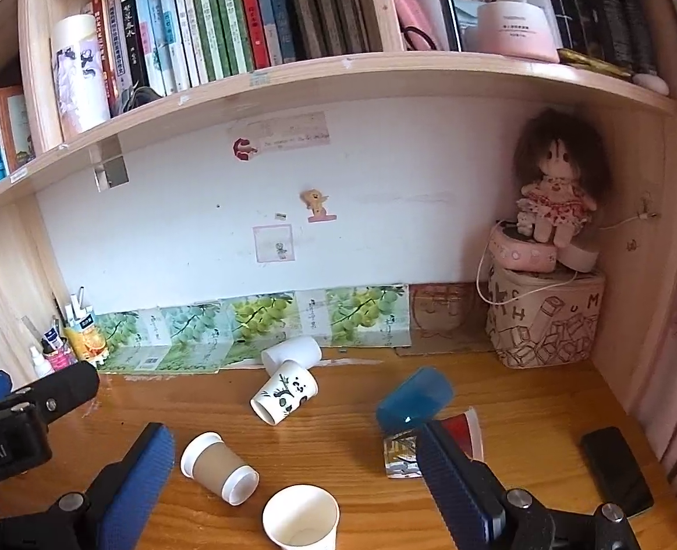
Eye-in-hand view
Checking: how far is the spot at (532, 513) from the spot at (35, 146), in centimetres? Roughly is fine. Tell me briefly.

The distance is about 51 cm.

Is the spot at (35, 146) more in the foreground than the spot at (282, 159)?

yes

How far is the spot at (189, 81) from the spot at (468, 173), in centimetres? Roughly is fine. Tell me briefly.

Roughly 46 cm.

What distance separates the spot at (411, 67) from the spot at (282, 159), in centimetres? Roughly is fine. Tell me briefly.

Best guess: 36 cm.

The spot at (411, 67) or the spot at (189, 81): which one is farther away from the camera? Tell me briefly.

The spot at (189, 81) is further.

